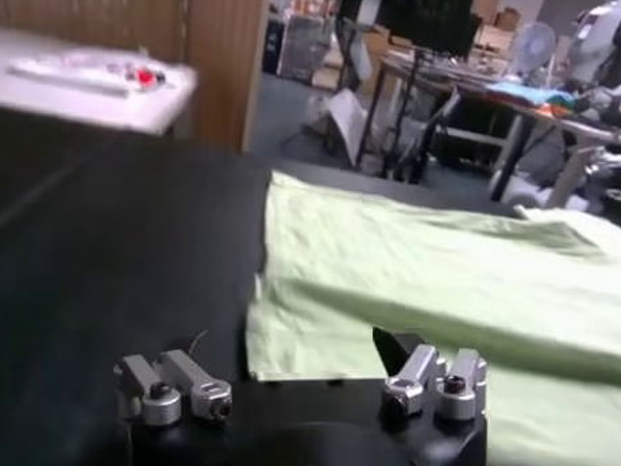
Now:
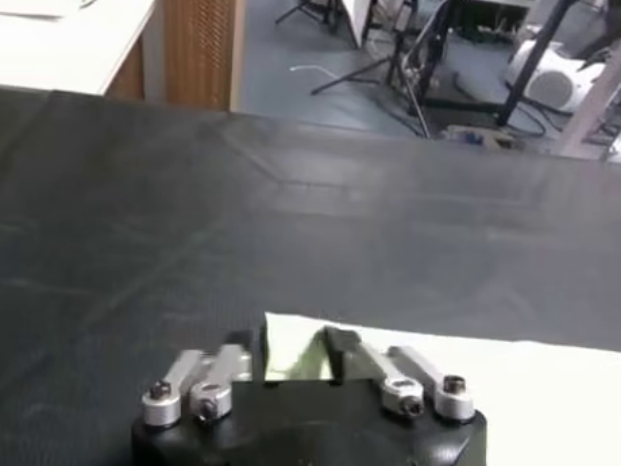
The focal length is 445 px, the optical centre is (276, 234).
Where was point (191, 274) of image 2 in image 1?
[211, 212]
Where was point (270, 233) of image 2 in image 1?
[261, 202]
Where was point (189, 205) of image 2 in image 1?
[211, 185]
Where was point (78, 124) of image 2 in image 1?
[142, 144]
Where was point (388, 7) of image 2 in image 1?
[379, 137]
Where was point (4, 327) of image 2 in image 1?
[104, 215]
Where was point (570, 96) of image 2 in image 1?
hidden
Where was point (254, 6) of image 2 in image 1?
[263, 129]
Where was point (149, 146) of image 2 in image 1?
[187, 158]
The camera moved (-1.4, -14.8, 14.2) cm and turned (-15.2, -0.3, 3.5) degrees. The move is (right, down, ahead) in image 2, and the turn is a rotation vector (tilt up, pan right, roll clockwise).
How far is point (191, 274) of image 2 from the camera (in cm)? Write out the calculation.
In image 1: (211, 212)
Lens distortion: small
With the camera's turn undone = (211, 212) rotated by (15.2, 0.3, -3.5) degrees = (205, 94)
Parallax in y = 94 − 274 = -180 px
Pixels from centre = 94 − 234 = -140 px
Depth = (focal length × move down − pixels from centre × move ahead) / parallax = (445 × (-14.8) − (-140) × 14.2) / (-180) = (-6586 − (-1988)) / (-180) = -4598 / (-180) = 25.5 cm
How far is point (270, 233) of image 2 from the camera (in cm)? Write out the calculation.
In image 1: (261, 202)
Lens distortion: small
With the camera's turn undone = (261, 202) rotated by (15.2, 0.3, -3.5) degrees = (257, 79)
Parallax in y = 79 − 233 = -154 px
Pixels from centre = 79 − 234 = -155 px
Depth = (focal length × move down − pixels from centre × move ahead) / parallax = (445 × (-14.8) − (-155) × 14.2) / (-154) = (-6586 − (-2201)) / (-154) = -4385 / (-154) = 28.5 cm
